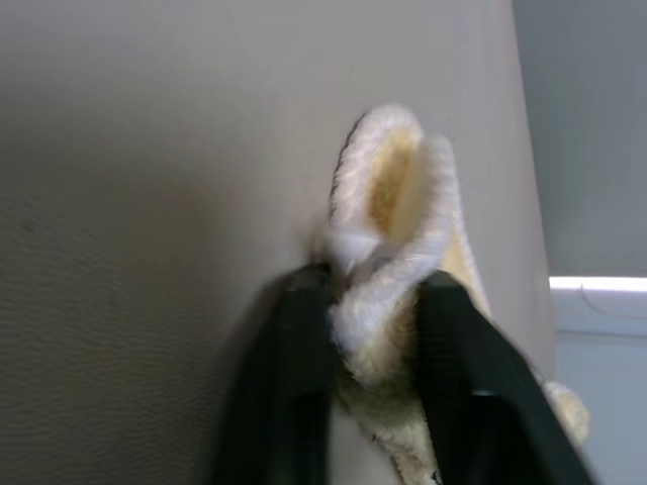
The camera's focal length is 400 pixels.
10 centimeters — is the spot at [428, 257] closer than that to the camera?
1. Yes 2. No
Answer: 1. Yes
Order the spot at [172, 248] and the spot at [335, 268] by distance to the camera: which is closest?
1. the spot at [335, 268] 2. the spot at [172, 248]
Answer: 2. the spot at [172, 248]
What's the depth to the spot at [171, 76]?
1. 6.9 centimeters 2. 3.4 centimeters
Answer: 1. 6.9 centimeters
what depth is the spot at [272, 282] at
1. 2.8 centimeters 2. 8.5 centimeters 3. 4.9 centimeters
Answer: 2. 8.5 centimeters
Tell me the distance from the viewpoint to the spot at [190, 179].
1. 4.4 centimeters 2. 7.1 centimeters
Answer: 2. 7.1 centimeters
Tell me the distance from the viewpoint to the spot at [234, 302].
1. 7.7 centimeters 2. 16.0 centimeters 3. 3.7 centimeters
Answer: 1. 7.7 centimeters
